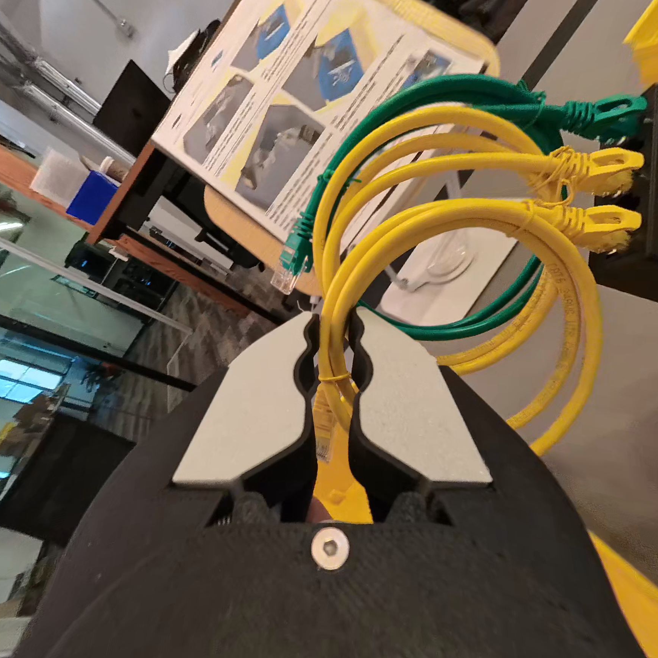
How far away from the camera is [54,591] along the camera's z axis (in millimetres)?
47

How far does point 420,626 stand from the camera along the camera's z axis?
40mm

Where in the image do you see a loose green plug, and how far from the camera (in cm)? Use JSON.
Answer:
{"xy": [292, 250], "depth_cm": 15.1}

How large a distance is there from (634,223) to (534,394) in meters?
0.243

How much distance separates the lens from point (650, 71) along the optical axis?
313mm

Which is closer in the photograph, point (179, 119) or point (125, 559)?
point (125, 559)

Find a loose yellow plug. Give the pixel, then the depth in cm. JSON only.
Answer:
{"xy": [323, 426], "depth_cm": 14.9}

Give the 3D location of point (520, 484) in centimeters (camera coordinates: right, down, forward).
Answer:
(3.9, 3.2, 6.1)

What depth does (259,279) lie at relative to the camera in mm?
3139

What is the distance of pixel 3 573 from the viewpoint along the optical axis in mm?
3444

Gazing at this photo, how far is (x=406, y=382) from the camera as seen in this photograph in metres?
0.087

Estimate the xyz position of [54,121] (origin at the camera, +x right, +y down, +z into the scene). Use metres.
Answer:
(-2.835, -2.135, 3.243)

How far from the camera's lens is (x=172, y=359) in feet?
13.395

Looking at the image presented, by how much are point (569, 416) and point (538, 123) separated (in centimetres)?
13.3

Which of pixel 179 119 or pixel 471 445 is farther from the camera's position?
pixel 179 119

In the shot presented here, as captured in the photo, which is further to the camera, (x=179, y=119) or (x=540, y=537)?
(x=179, y=119)

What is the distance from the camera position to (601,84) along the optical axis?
42.9cm

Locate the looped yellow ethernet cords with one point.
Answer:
(480, 205)

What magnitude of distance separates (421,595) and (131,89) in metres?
1.902

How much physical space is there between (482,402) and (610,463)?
0.271 metres
